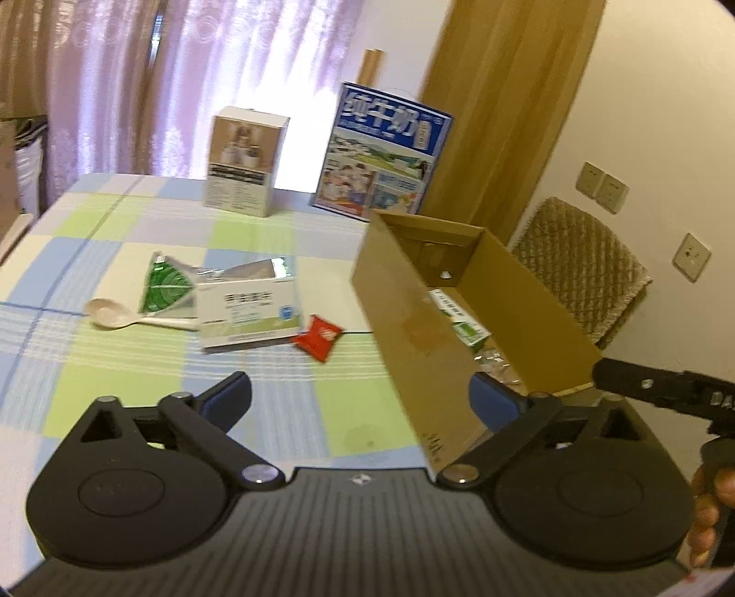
Input: Camera distance of the beige product box at [245, 167]? [centimeters] Round it. Tell me briefly.
Output: Looks like 55 cm.
Input: Depth check: which is nearer the camera, the quilted tan cover at [584, 280] or the tall blue milk carton case at [386, 152]? Tell me briefly.
Output: Should be the tall blue milk carton case.
Input: Is it more than 60 cm from the camera to the cream spoon at [110, 315]? (Y/N)
Output: N
Input: distance camera the small red sachet at [319, 337]
[centimeters] Round it. Tell me briefly.
Output: Looks like 40 cm.
Input: I want to know how far the cardboard box at [413, 321] is from the camera. [centimeters] Round it. Tell me briefly.
Output: Maybe 35 cm.
Input: How much distance separates the camera from the checked tablecloth at [137, 229]? [centimeters] Round it. Tell me briefly.
Output: 48 cm from the camera.
